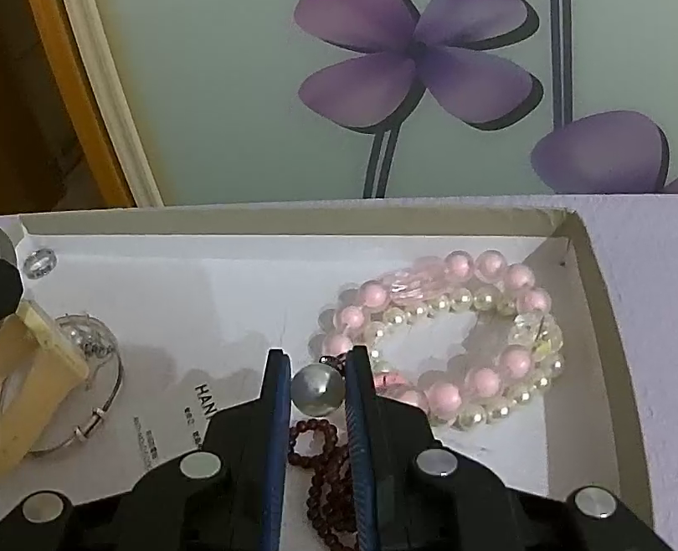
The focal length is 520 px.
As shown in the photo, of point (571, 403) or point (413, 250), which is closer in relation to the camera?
point (571, 403)

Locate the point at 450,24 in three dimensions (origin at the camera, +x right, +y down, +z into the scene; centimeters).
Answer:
(12.1, -26.4, 49.3)

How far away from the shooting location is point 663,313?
18.8cm

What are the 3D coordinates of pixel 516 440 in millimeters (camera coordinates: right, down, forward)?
(60, 56, 161)

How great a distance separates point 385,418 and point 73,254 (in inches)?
9.07

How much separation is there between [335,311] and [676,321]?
0.483ft

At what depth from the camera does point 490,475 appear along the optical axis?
0.076m

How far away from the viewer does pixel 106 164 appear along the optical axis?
63.9cm

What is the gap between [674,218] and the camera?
0.751 feet

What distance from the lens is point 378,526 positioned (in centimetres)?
7.1

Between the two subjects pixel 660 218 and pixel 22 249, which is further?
pixel 22 249

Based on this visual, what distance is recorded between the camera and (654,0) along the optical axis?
42.9 cm

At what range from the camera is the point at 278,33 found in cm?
52.4

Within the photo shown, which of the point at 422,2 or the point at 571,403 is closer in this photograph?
the point at 571,403

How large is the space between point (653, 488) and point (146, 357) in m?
0.192

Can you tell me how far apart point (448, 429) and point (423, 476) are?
9.6 centimetres

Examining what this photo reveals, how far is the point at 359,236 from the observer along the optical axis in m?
0.230

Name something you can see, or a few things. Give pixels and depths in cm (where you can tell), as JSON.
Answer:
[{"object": "dark red bead string", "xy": [324, 479]}, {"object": "grey pearl bead", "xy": [317, 387], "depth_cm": 12.4}]
